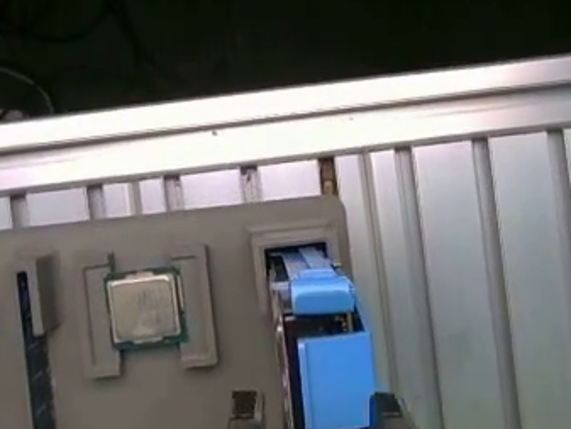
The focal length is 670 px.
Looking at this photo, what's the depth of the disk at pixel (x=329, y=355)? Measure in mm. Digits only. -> 188
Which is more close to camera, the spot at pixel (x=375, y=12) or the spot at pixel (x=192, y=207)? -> spot at pixel (x=192, y=207)
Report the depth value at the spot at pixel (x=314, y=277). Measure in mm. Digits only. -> 190
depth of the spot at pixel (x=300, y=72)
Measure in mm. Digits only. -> 1172
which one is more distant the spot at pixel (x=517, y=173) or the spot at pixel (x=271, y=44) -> spot at pixel (x=271, y=44)
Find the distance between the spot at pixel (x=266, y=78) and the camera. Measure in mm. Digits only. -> 1171
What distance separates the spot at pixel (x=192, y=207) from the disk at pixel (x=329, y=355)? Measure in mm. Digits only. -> 171
